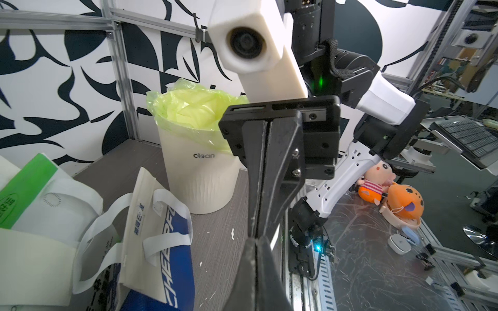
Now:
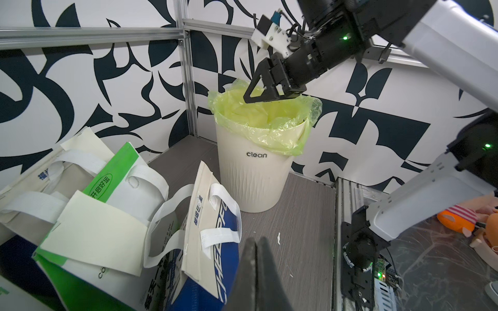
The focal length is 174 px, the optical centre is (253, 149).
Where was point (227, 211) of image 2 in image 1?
[175, 215]
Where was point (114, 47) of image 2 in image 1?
[10, 34]
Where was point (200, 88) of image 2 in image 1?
[138, 87]
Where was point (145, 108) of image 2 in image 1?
[65, 110]
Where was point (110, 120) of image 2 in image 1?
[11, 126]
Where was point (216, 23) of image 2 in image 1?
[152, 17]
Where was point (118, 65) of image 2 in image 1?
[19, 57]
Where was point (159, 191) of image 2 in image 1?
[89, 206]
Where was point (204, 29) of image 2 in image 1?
[139, 23]
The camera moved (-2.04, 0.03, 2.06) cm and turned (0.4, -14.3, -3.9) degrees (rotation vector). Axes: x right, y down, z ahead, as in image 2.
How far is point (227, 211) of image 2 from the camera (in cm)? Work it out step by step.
Same point in image 1: (175, 215)
Lens distortion: small
Corrected for the turn = (175, 215) rotated by (-0.4, 14.3, 3.9) degrees = (219, 208)
Disparity in x = 219 - 227 = -8 px, too small to triangulate
Estimated depth ≈ 37.2 cm
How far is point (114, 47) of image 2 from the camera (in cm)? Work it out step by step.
Same point in image 1: (10, 34)
Lens distortion: small, but non-square pixels can throw off triangulation
Estimated depth ≈ 49.5 cm
